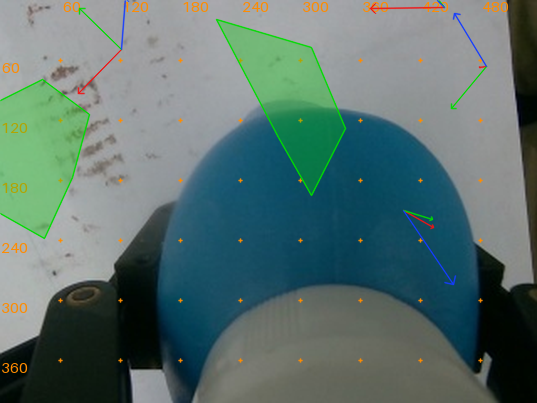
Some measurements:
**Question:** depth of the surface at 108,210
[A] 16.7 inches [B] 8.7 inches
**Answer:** B

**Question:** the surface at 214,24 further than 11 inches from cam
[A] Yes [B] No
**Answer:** B

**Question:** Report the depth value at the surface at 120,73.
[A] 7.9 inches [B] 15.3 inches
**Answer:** A

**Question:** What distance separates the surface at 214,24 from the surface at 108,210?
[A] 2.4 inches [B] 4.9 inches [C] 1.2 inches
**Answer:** B

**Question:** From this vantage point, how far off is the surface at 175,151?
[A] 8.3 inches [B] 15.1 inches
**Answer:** A

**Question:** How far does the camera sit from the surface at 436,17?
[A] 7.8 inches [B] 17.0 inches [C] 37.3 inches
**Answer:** A

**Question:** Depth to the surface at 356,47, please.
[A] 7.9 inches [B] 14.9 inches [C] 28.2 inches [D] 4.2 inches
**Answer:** A

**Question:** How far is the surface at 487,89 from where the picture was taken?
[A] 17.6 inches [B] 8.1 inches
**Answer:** B

